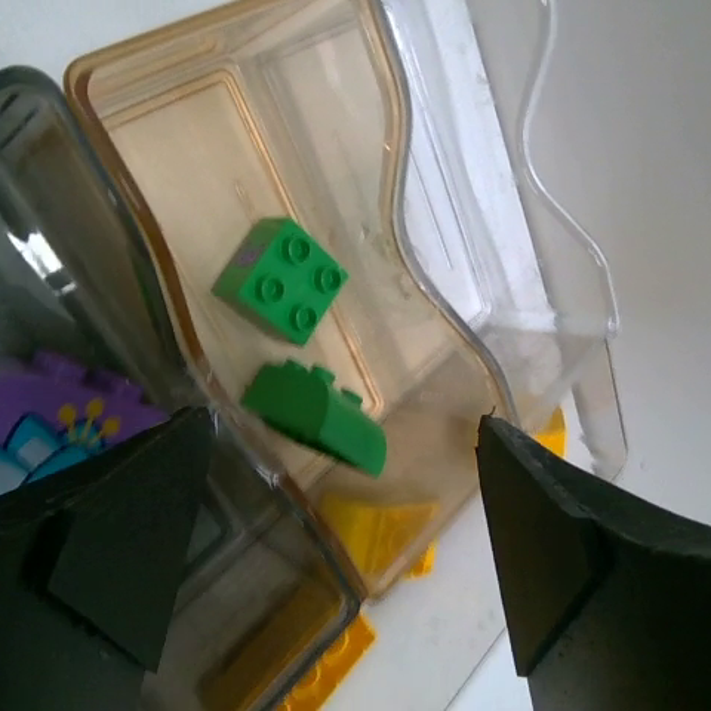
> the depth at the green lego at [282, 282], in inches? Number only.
7.4
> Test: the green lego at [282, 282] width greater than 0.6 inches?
Yes.
